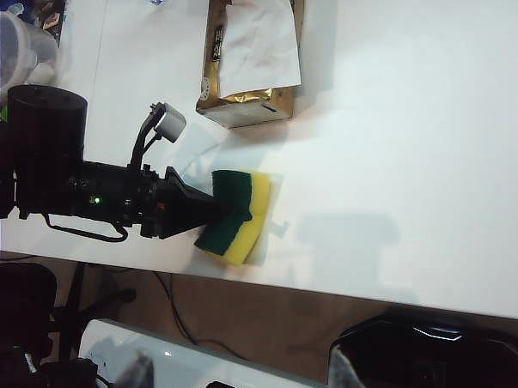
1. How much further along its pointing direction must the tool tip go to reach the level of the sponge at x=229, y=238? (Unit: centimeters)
27.2
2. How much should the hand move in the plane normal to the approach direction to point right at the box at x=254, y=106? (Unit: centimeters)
left 2.3, down 4.0
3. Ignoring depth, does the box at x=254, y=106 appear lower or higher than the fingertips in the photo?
higher
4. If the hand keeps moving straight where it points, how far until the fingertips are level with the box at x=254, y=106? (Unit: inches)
12.7
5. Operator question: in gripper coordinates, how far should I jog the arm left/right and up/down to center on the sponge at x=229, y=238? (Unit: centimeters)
left 5.0, down 16.6
